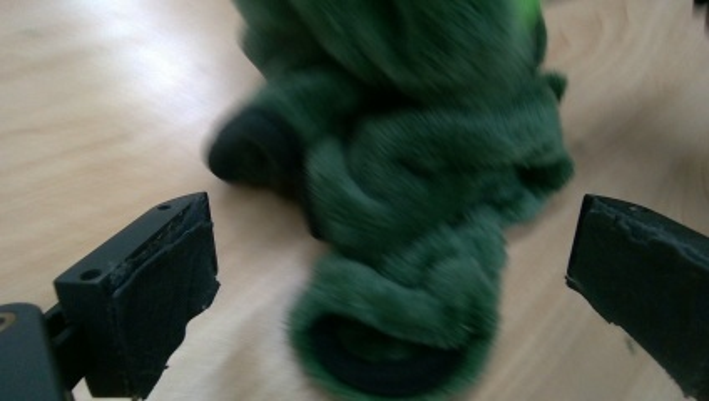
Q1. Determine whether the plush at pixel (x=402, y=333) is positioned at a distance of less than 5 cm from the camera. True or false?
A1. False.

Q2. At what distance from the camera does the surface at (x=333, y=22) appear?
A2. ~11.7 cm.

Q3. How far is the surface at (x=372, y=219) from where the picture was taken?
A3. ~12.3 cm.

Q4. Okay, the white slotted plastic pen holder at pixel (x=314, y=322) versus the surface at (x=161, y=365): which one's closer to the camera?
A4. White slotted plastic pen holder not found.

